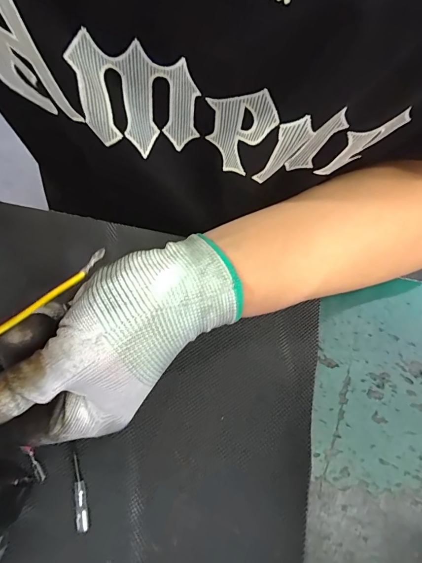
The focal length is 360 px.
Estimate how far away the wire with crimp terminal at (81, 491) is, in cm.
20.8
